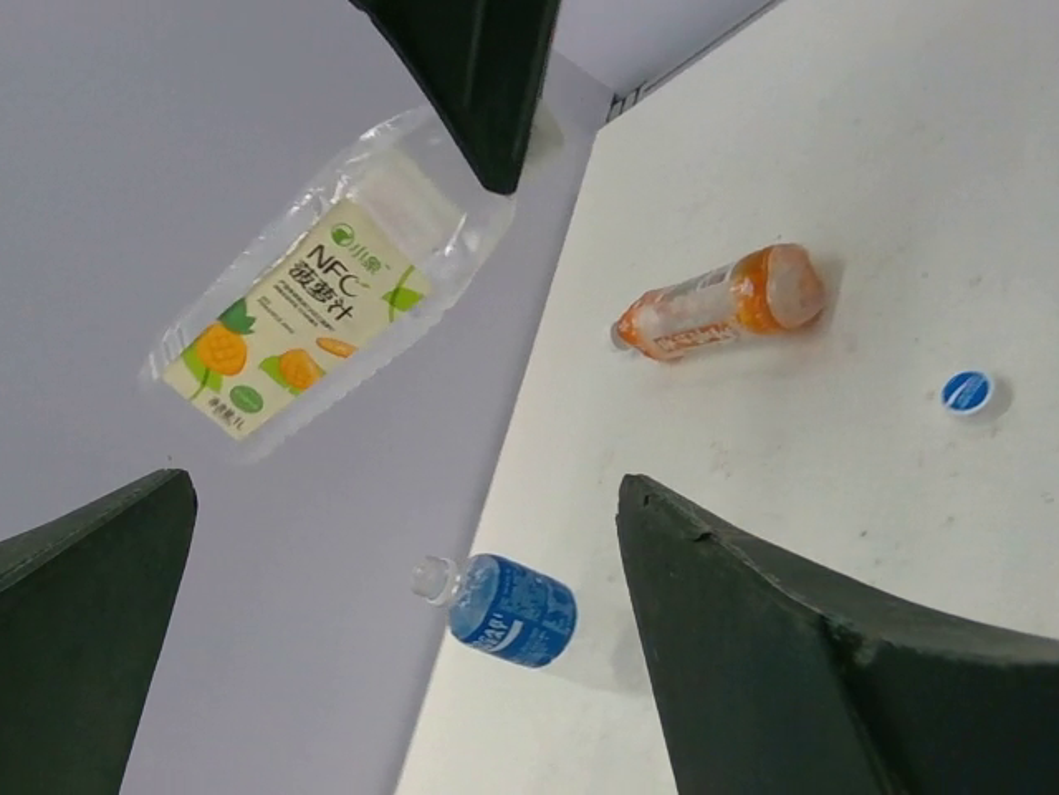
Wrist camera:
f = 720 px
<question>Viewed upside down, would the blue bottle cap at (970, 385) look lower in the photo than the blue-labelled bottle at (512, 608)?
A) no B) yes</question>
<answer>B</answer>
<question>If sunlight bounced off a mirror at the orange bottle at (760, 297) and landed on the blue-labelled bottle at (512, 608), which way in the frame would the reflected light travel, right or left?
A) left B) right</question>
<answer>A</answer>
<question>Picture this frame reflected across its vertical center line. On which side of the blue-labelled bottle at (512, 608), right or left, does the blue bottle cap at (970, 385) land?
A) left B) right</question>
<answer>A</answer>
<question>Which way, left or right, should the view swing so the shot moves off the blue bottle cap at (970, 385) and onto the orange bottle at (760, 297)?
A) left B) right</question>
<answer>A</answer>
